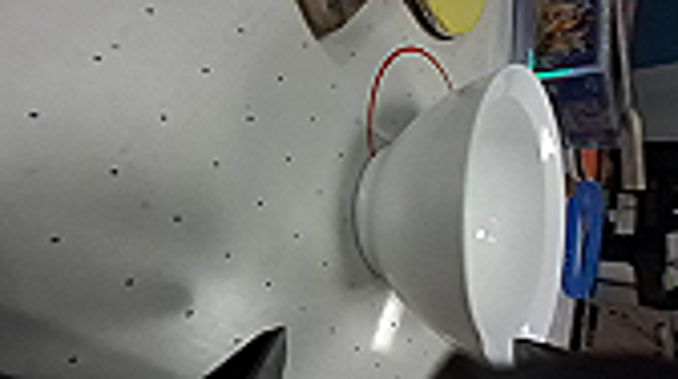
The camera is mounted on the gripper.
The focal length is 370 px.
1. distance from camera to the spot at pixel column 264, row 356?
1: 0.099 metres
2: 0.055 metres
1
2. Which is closer: the spot at pixel column 151, row 320, the spot at pixel column 304, row 114?
1: the spot at pixel column 304, row 114
2: the spot at pixel column 151, row 320
2
3. what depth is the spot at pixel column 106, row 139 at
1: 0.213 metres
2: 0.116 metres
2
4. If you stretched a string from the spot at pixel column 151, row 320 straight to the spot at pixel column 304, row 114, how long would it be?
1: 0.224 metres
2: 0.051 metres
3: 0.107 metres
3
5. The spot at pixel column 304, row 264 is how far from the camera?
1: 0.038 metres
2: 0.176 metres
3: 0.064 metres
4: 0.106 metres
2
